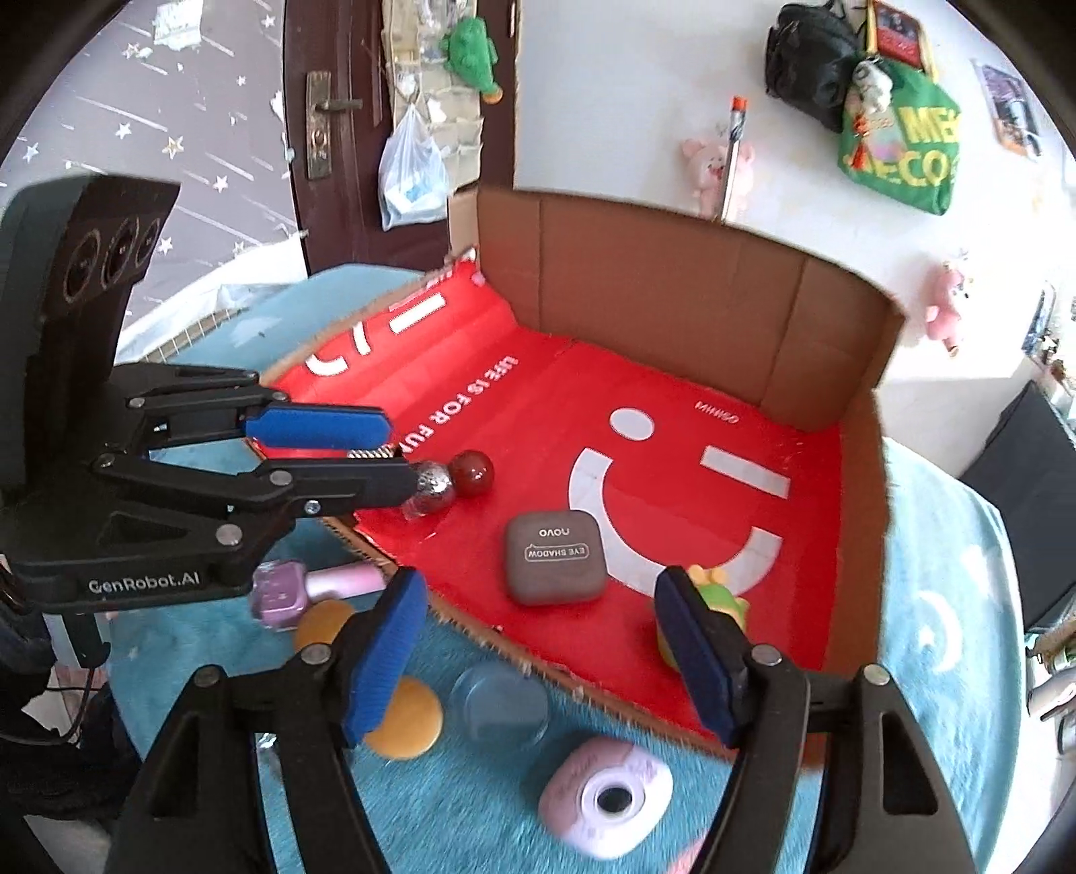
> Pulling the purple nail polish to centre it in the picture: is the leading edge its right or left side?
Right.
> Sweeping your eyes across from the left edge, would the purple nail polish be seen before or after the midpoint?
Before.
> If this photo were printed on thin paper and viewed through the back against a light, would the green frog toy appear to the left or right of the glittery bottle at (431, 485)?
Left.
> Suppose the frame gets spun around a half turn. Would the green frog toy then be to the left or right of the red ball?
Left.
